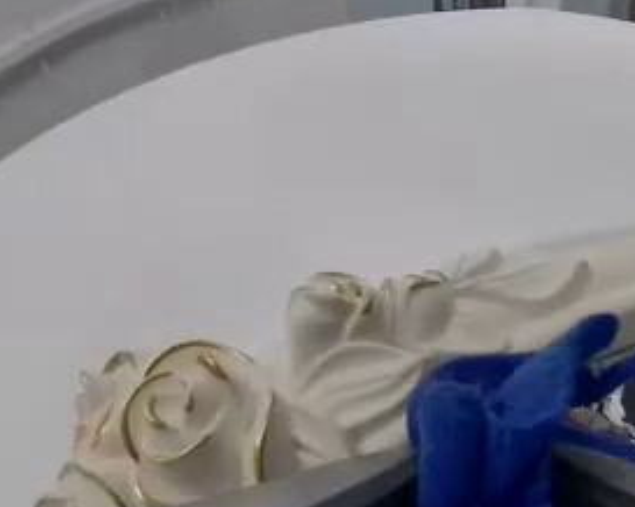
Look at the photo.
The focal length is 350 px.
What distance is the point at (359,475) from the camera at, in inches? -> Depth: 3.2 inches.
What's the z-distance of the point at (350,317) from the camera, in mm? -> About 105 millimeters from the camera.
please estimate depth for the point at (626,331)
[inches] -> It's about 3.7 inches away.
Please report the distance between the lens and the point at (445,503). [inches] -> About 2.7 inches.
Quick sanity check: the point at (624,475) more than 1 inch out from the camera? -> yes
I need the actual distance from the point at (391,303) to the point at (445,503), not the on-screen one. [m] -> The distance is about 0.058 meters.
